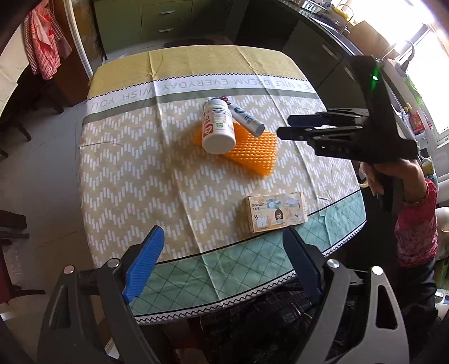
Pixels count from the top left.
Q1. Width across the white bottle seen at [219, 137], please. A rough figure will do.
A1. The real-world width of the white bottle seen at [219, 137] is close to 4 centimeters.

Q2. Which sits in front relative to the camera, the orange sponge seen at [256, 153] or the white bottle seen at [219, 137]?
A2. Of the two, the orange sponge seen at [256, 153] and the white bottle seen at [219, 137], the one nearest the camera is the white bottle.

